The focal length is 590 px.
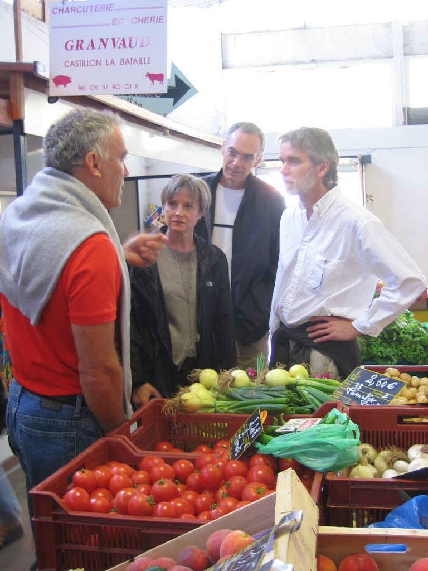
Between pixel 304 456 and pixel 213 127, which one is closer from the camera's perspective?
pixel 304 456

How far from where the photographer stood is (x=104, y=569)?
1.40 meters

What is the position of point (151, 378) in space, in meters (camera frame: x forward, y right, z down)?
(2.64, -0.28, 0.42)

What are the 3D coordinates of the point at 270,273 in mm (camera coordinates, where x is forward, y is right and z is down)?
(3230, 312, -66)

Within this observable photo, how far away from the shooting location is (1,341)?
97.5 inches

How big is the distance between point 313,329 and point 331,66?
6.87m

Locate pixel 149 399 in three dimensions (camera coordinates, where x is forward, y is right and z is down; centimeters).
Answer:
(248, -27, 48)

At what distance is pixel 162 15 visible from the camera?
7.78 feet

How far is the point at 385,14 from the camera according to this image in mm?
8445

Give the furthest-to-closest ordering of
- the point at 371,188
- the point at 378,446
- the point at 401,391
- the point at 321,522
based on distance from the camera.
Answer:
the point at 371,188
the point at 401,391
the point at 378,446
the point at 321,522

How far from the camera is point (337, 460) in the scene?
1626 mm

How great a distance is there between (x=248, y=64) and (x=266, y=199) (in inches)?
237

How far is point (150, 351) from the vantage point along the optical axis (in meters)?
2.60

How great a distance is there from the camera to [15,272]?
66.6 inches

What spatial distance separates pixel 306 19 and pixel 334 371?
23.8 ft

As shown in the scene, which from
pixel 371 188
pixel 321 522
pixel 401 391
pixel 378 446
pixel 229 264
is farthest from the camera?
pixel 371 188

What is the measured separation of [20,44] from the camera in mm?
2844

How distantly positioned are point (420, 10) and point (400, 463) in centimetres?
822

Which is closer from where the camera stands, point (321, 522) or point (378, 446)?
point (321, 522)

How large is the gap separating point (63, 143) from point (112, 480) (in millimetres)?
988

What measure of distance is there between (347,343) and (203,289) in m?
0.71

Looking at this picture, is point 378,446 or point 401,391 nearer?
point 378,446

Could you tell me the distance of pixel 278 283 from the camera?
284 centimetres
